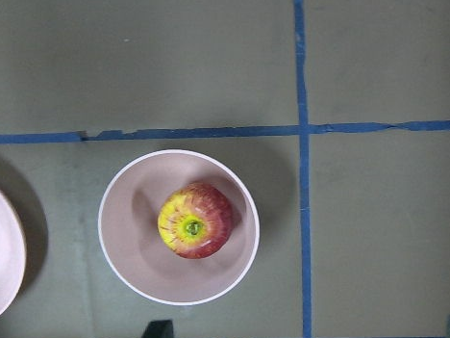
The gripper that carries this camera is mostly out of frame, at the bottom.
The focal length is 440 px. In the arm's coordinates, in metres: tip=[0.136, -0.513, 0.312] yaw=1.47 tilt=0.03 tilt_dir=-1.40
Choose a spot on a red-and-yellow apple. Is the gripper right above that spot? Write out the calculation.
Red-and-yellow apple: pixel (196, 220)
Where the gripper would land: (296, 191)
Offset right in the picture ≈ -0.094 m
Offset up in the picture ≈ -0.017 m
Picture right, in the arm's axes = (cos(yaw), sin(yaw)) = (cos(1.47), sin(1.47)) = (0.101, 0.995)
Picture up, in the arm's axes = (-sin(yaw), cos(yaw)) = (-0.995, 0.101)
Move = offset right × picture right + offset up × picture up = -0.094 × (0.101, 0.995) + (-0.017) × (-0.995, 0.101) = (0.007, -0.095) m
New position = tip + move = (0.136, -0.513) + (0.007, -0.095) = (0.143, -0.608) m
Distance to move = √(0.007² + (-0.095)²) = 0.095 m
Lined up (within 0.02 m)? 0.095 ≥ 0.02, so no
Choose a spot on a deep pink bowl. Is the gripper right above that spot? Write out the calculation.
Deep pink bowl: pixel (127, 252)
Where the gripper would land: (296, 191)
Offset right in the picture ≈ -0.167 m
Offset up in the picture ≈ -0.052 m
Picture right, in the arm's axes = (cos(yaw), sin(yaw)) = (cos(1.47), sin(1.47)) = (0.101, 0.995)
Picture up, in the arm's axes = (-sin(yaw), cos(yaw)) = (-0.995, 0.101)
Move = offset right × picture right + offset up × picture up = -0.167 × (0.101, 0.995) + (-0.052) × (-0.995, 0.101) = (0.035, -0.171) m
New position = tip + move = (0.136, -0.513) + (0.035, -0.171) = (0.171, -0.684) m
Distance to move = √(0.035² + (-0.171)²) = 0.175 m
Lined up (within 0.02 m)? 0.175 ≥ 0.02, so no
